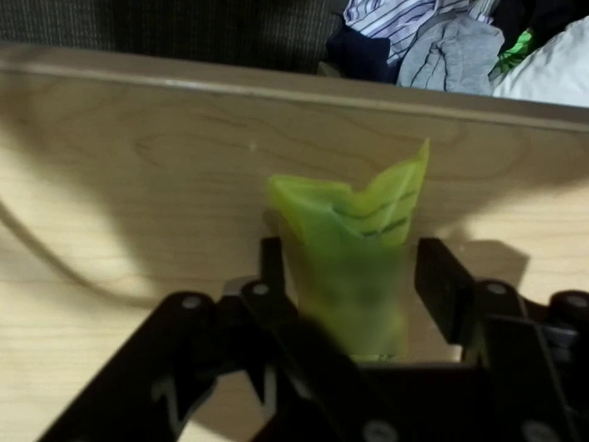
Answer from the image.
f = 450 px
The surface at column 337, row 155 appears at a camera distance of 15.1cm.
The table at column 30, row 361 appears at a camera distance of 18.6cm.
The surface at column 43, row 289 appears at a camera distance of 16.7cm.
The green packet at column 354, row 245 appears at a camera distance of 14.4cm.
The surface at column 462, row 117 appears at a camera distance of 14.8cm.
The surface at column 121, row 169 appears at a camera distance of 14.4cm.
